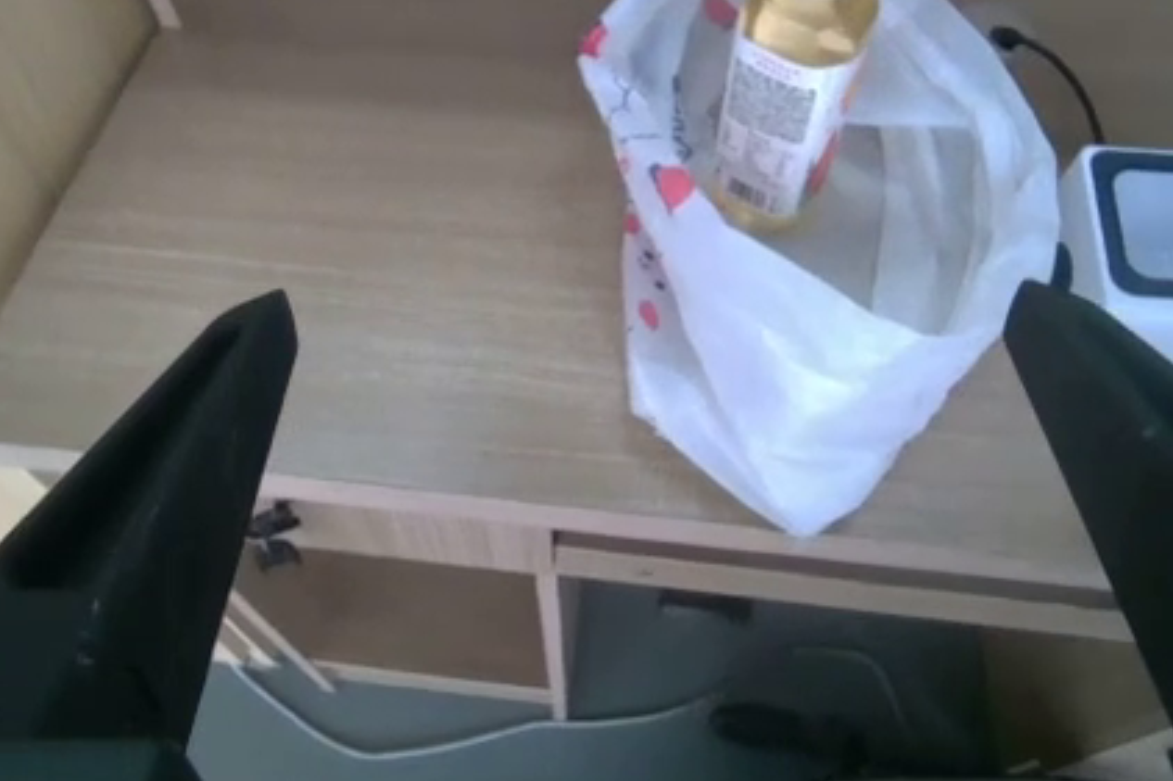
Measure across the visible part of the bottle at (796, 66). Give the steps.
Physical size ~ 5.9 cm
Edges: (734, 47), (854, 84)
Apparent size = sqrt((854 - 734)**2 + (84 - 47)**2) = 126 px
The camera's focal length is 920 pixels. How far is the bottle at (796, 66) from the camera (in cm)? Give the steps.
Depth = focal length * physical size / apparent size = 920 * 5.9 / 126 = 43.1 cm
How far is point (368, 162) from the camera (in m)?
0.539
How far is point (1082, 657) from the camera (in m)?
0.846
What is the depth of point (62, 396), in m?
0.452
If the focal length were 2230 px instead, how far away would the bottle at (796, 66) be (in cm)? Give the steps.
Depth = focal length * physical size / apparent size = 2230 * 5.9 / 126 = 104.4 cm
